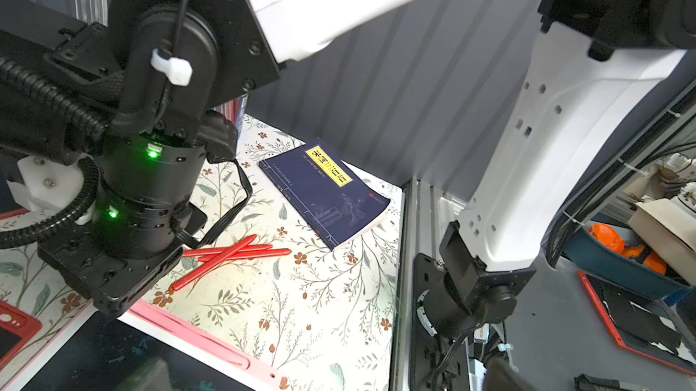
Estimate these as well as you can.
<question>Looking at this picture, how long is the dark blue book at <341, 207>?</question>
<answer>0.180 m</answer>
